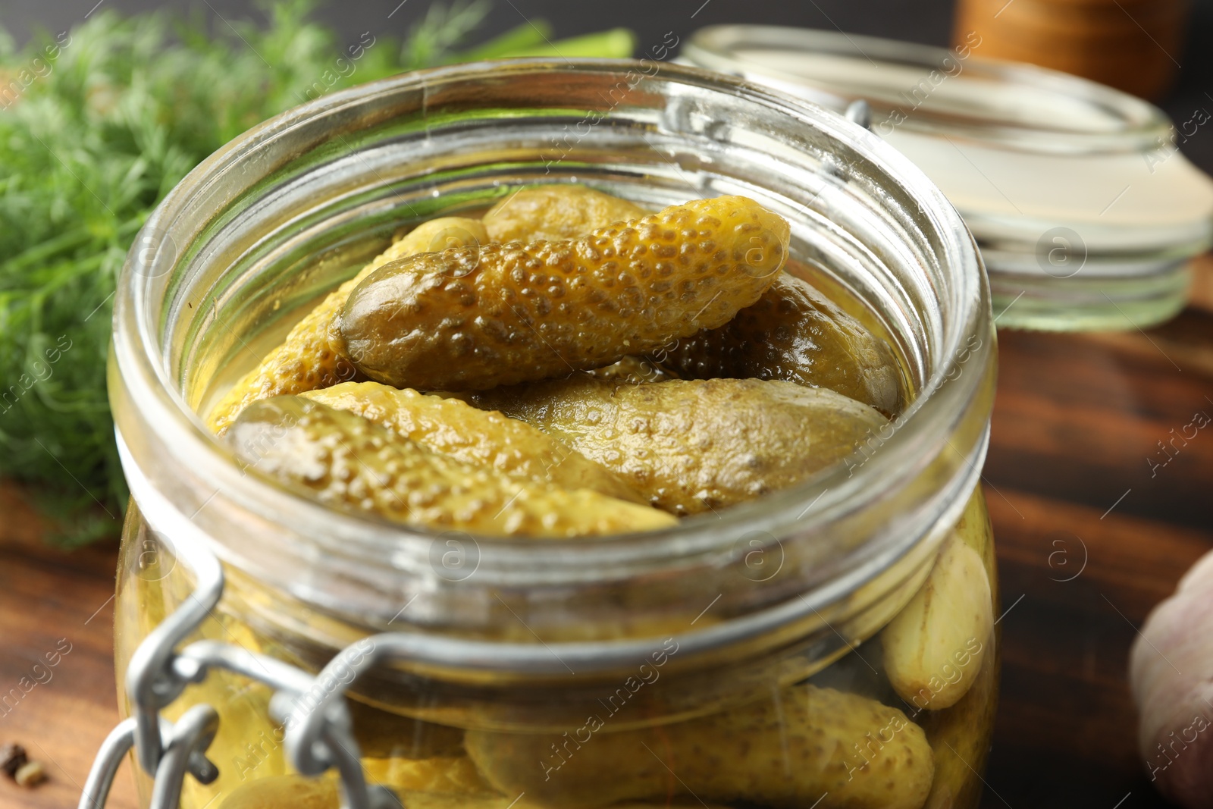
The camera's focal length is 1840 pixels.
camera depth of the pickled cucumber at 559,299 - 22.4 centimeters.
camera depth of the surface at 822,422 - 20.7 centimeters.
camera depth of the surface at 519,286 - 22.5 centimeters.
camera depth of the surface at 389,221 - 26.4 centimeters.
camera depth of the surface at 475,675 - 19.1 centimeters.
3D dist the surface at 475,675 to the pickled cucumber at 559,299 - 5.3 centimeters.
